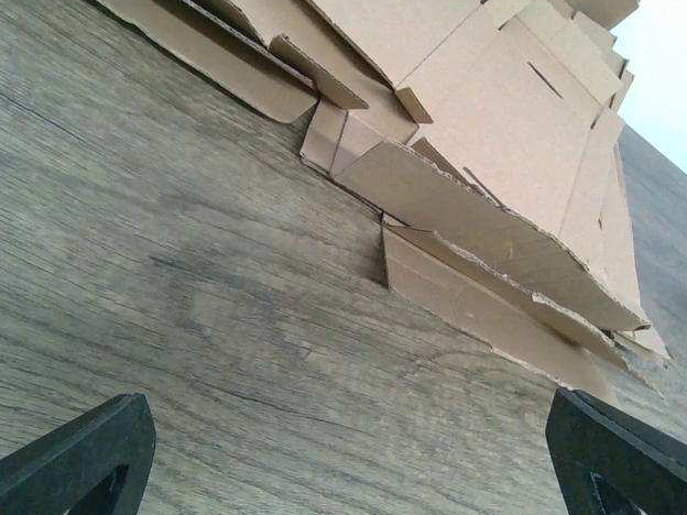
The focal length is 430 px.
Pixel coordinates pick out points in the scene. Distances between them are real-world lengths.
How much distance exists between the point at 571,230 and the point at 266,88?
253 millimetres

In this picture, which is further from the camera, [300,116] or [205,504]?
[300,116]

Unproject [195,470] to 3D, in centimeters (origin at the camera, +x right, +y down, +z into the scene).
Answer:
(-5.4, 7.7, 15.5)

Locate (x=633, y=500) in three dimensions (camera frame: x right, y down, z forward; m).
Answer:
(0.046, 0.039, 0.068)

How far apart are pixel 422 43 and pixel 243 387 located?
29.1 cm

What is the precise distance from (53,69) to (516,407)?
0.948 feet

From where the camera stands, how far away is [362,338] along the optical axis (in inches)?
8.38

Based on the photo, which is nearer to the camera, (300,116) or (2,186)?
(2,186)

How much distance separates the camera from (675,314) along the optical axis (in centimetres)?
38.8

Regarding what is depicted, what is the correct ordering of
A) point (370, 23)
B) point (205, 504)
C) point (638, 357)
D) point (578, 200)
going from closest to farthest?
point (205, 504) → point (370, 23) → point (638, 357) → point (578, 200)

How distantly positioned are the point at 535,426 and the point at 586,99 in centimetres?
36.7

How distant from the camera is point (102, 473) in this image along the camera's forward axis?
0.252ft

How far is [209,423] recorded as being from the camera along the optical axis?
16.4 centimetres

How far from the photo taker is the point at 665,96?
1.690ft

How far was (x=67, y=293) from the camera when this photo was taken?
0.519ft

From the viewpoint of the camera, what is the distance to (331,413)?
18.9 cm

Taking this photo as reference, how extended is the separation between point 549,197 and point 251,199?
0.801 ft

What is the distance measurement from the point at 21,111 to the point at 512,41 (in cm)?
41.8

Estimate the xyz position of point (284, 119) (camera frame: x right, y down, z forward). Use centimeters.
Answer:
(-3.2, -7.6, 23.7)

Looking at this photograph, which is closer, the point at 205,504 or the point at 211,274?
the point at 205,504

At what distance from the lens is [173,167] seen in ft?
0.655

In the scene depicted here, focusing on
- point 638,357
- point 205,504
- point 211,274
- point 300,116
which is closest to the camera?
point 205,504

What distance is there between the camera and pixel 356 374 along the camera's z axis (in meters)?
0.203
